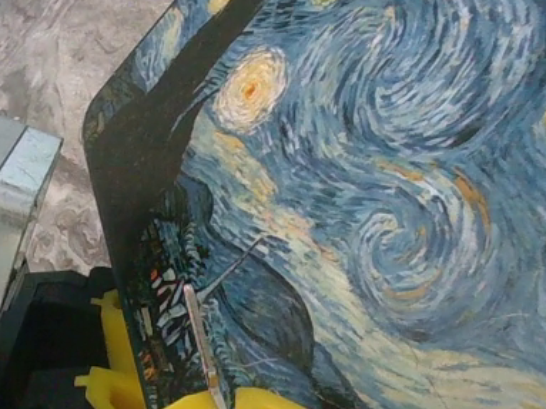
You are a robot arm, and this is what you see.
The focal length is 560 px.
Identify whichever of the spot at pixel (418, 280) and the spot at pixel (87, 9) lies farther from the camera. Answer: the spot at pixel (87, 9)
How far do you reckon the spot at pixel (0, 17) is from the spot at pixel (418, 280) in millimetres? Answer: 585 mm
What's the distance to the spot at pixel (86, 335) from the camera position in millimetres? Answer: 168 mm
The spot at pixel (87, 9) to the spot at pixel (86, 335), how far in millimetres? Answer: 321 mm
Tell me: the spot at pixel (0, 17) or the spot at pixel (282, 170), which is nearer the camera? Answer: the spot at pixel (282, 170)
